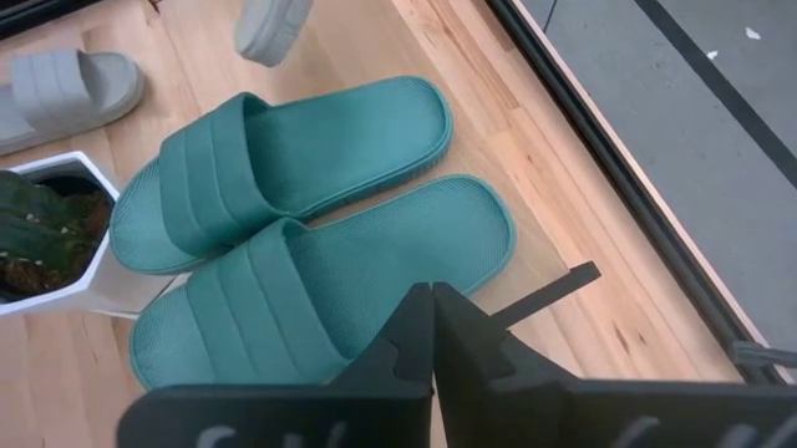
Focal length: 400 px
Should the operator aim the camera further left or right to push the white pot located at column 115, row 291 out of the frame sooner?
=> right
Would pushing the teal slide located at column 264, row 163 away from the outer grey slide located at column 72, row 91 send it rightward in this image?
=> yes
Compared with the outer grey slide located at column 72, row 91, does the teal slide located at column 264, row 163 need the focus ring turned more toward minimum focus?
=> yes
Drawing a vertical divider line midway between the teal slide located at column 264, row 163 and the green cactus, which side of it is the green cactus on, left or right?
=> left
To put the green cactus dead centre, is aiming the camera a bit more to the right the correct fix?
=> no
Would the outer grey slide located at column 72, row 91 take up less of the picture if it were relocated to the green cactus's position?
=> no
